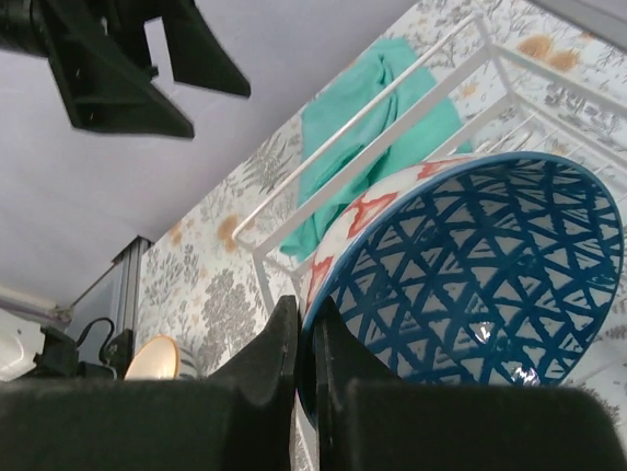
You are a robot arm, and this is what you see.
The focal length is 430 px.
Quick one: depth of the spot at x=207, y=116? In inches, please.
Roughly 28.0 in.
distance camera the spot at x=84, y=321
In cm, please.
I'd estimate 85.1 cm.
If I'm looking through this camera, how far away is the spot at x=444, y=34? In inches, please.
The spot at x=444, y=34 sits about 21.2 in away.
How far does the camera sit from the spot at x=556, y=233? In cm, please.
Close to 16.5 cm.
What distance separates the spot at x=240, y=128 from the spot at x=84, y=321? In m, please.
~0.499 m
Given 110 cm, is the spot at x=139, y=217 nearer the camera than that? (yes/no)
yes
